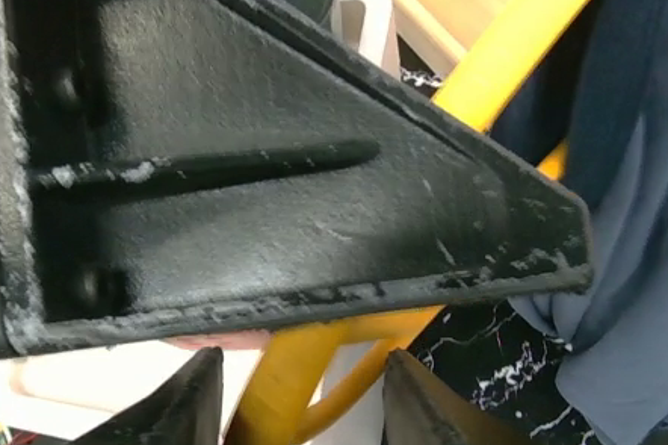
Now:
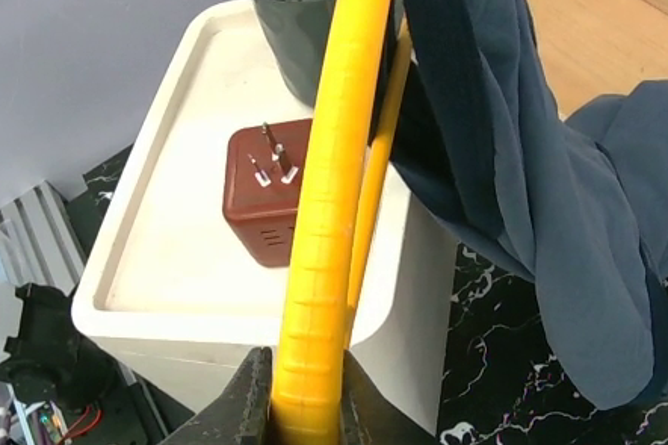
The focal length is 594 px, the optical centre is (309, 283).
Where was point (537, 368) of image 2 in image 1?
[482, 386]
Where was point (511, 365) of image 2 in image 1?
[458, 380]
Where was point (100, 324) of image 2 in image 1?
[14, 414]
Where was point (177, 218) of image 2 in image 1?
hidden
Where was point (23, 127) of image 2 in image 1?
out of view
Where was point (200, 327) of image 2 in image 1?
hidden
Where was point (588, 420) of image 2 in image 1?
[529, 440]
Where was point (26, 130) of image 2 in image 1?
out of view
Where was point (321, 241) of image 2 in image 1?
moved
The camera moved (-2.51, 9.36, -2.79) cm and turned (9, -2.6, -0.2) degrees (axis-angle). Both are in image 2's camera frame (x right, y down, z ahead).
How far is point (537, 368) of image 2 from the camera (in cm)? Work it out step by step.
Match in image 1: (482, 386)
Lens distortion: small
Without the rotation = (482, 386) rotated by (-9, 2.6, 0.2) degrees = (519, 489)
Shift in y = 489 - 368 = 121 px
Pixels from centre = 489 - 283 = 206 px
Depth = (focal length · move down - pixels from centre · move ahead) / shift = (594 · 9.36 - 206 · (-2.79)) / 121 = (5559.84 - (-574.74)) / 121 = 6134.58 / 121 = 50.7 cm
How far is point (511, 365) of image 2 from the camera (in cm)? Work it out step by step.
Match in image 1: (458, 380)
Lens distortion: small
Without the rotation = (458, 380) rotated by (-9, 2.6, 0.2) degrees = (493, 482)
Shift in y = 482 - 365 = 117 px
Pixels from centre = 482 - 283 = 199 px
Depth = (focal length · move down - pixels from centre · move ahead) / shift = (594 · 9.36 - 199 · (-2.79)) / 117 = (5559.84 - (-555.21)) / 117 = 6115.05 / 117 = 52.3 cm
